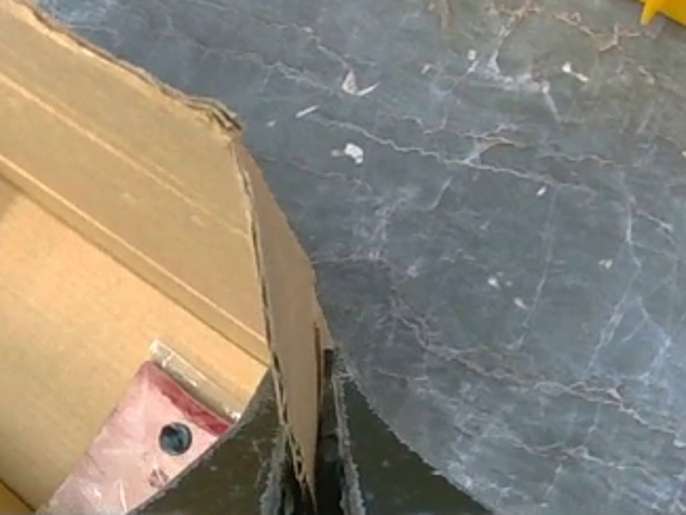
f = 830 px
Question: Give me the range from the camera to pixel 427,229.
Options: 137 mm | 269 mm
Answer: 269 mm

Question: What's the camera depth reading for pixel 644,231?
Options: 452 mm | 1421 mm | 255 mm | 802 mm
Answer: 255 mm

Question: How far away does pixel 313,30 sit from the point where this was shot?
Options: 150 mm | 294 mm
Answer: 294 mm

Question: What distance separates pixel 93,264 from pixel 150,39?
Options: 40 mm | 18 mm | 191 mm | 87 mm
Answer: 87 mm

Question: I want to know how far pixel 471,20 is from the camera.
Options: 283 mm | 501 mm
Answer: 283 mm

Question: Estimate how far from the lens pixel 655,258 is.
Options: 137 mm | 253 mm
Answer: 253 mm

